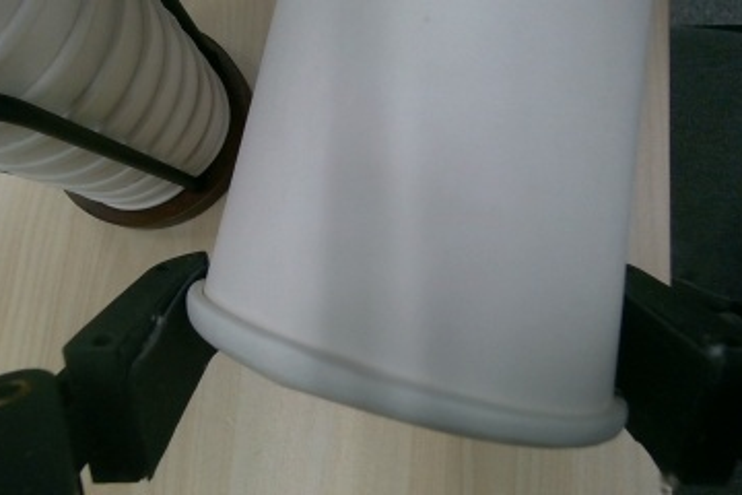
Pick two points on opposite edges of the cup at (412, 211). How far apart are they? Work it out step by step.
Physical span ≈ 6.0 cm
Edges: (229, 199), (626, 225)
Span in the image = sqrt((626 - 229)^2 + (225 - 199)^2) = 398 px
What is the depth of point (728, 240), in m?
0.28
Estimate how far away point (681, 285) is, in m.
0.30
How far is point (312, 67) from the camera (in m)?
0.07
